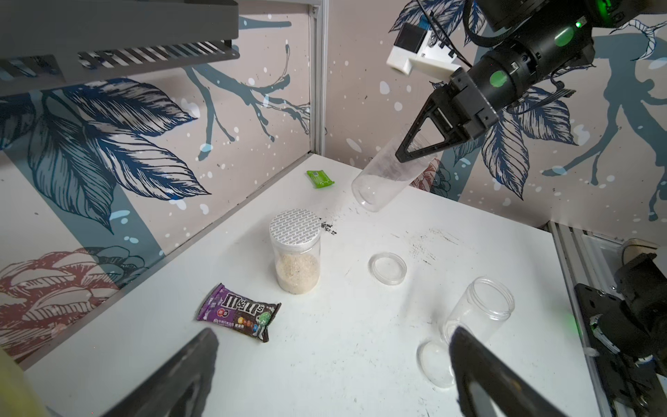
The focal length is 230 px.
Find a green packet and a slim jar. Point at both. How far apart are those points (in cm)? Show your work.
Green packet: at (320, 178), depth: about 69.5 cm
Slim jar: at (295, 225), depth: about 38.2 cm
Gap across the image: about 10.5 cm
Depth gap = 69.5 - 38.2 = 31.3 cm
Total distance = sqrt(gap across the image^2 + depth gap^2) = sqrt(10.5^2 + 31.3^2) = 33.0 cm
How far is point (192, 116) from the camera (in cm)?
47.1
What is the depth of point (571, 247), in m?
0.55
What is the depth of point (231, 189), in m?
0.61
